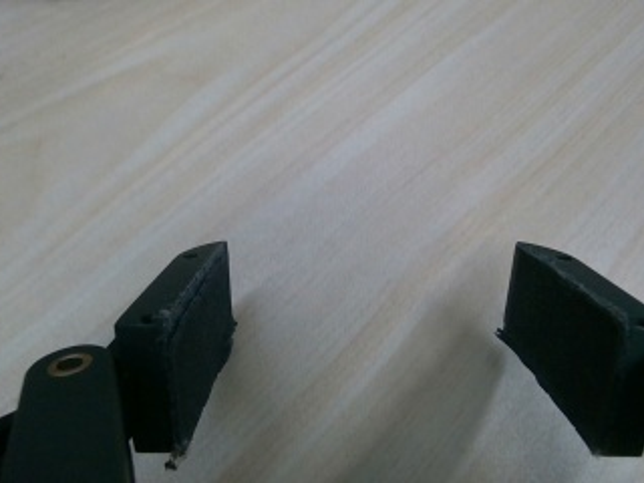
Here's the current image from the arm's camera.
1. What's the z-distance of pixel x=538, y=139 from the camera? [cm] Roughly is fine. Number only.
14
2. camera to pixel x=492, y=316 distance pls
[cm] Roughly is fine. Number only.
11
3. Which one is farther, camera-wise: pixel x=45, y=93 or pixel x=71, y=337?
pixel x=45, y=93
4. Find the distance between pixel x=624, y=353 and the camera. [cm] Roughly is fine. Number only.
6
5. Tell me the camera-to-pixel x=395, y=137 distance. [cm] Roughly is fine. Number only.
14
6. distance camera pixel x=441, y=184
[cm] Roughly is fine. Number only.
13
